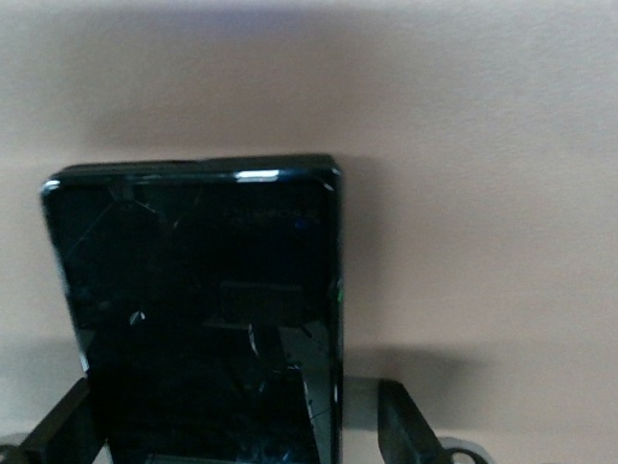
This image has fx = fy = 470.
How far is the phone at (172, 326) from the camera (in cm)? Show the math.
Real span ≈ 7.0 cm
Opposite edges: (75, 328), (341, 325)
Span in the image = √((341 − 75)² + (328 − 325)²) = 266 px
Depth = focal length × real span / span in the image = 470 × 7.0 / 266 = 12.4 cm
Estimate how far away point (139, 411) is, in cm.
13.4
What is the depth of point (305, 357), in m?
0.12
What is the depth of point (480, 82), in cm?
10.1
